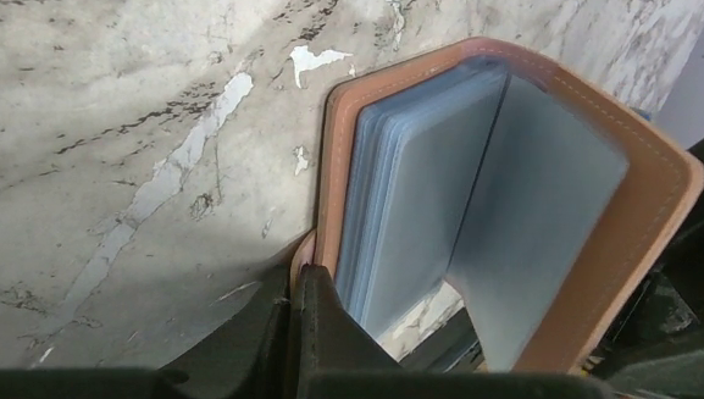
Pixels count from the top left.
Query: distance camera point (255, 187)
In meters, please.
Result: I'd say 0.123 meters.
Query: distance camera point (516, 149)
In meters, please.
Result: I'd say 0.173 meters.
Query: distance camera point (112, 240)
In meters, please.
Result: I'd say 0.097 meters.
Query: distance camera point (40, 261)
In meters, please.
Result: I'd say 0.087 meters.
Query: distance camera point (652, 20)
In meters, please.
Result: I'd say 0.366 meters.
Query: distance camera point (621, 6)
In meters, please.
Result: I'd say 0.293 meters.
